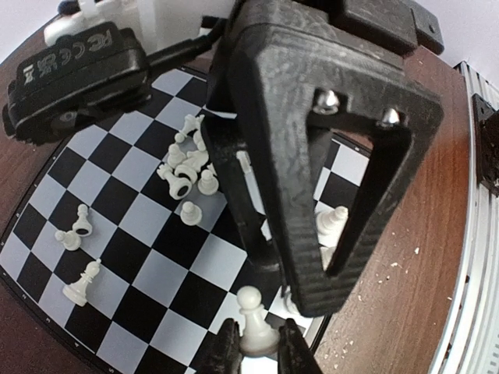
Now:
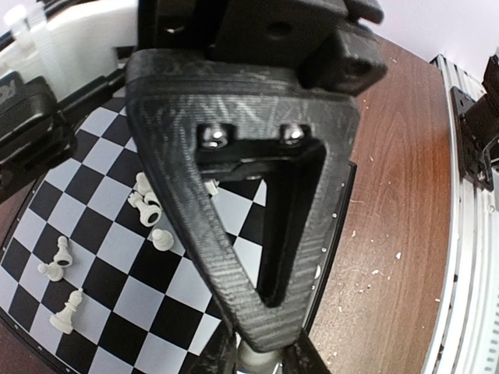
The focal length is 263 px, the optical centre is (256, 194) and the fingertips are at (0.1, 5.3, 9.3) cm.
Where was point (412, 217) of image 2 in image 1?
[431, 215]
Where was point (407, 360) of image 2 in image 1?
[417, 355]
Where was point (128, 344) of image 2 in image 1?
[145, 320]
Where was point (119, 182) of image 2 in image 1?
[147, 153]
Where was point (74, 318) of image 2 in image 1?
[89, 290]
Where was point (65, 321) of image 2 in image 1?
[80, 293]
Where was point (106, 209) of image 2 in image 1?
[132, 179]
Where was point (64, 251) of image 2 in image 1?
[84, 219]
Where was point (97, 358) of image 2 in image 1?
[109, 333]
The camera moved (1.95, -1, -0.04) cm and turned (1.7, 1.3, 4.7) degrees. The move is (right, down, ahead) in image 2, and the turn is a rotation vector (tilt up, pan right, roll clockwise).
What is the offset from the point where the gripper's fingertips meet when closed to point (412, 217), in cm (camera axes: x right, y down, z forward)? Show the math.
Same point in image 1: (431, 215)
Lens distortion: too large to triangulate
Depth ≈ 24.3 cm
Right of the camera ≈ 16.5 cm
Down from the camera ≈ 2.4 cm
From the fingertips = (right, down, depth) - fingertips = (16.5, 2.4, 24.3) - (0.1, 5.3, 9.3) = (16.4, -2.9, 15.0) cm
If I closed now, would that point be between the fingertips? no
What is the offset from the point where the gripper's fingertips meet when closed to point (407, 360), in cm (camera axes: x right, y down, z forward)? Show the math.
Same point in image 1: (417, 355)
Lens distortion: too large to triangulate
Depth ≈ 18.4 cm
Right of the camera ≈ 14.1 cm
Down from the camera ≈ 15.5 cm
From the fingertips = (right, down, depth) - fingertips = (14.1, 15.5, 18.4) - (0.1, 5.3, 9.3) = (14.0, 10.2, 9.1) cm
If I closed now, would that point be between the fingertips? no
